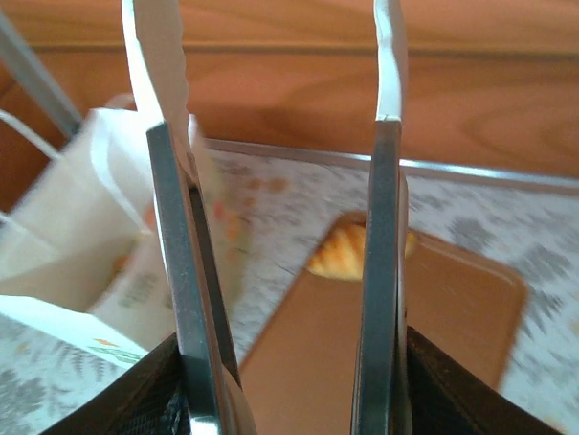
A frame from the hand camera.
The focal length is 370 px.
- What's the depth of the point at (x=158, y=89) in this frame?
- 10.1 centimetres
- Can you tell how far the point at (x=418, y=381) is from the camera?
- 7.6 centimetres
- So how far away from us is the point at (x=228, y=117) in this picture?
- 70.6 centimetres
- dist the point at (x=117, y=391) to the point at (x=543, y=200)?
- 61.6 centimetres
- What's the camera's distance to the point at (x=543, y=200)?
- 53.4 centimetres
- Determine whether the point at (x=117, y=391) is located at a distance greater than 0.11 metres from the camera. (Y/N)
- N
